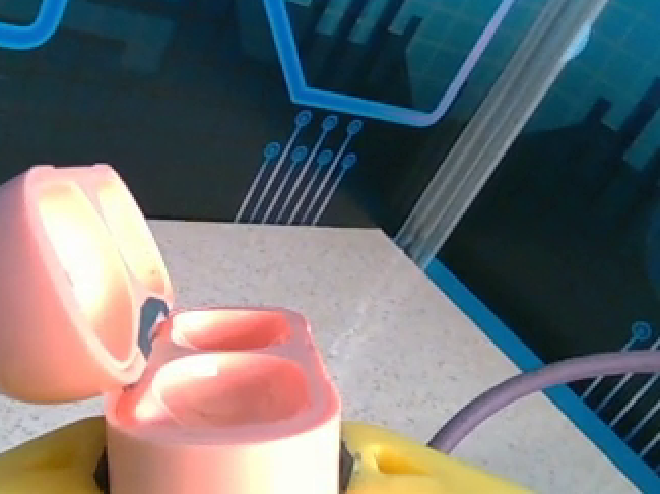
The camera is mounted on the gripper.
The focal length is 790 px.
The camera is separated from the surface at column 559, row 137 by 889 mm.
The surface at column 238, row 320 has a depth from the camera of 99 mm.
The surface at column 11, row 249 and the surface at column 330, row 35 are 668 mm apart.
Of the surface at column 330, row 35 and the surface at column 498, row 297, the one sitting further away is the surface at column 498, row 297.
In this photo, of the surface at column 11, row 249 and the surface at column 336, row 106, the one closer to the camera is the surface at column 11, row 249.
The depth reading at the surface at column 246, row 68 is 675 mm.
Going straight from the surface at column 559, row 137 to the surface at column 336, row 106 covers 267 mm.
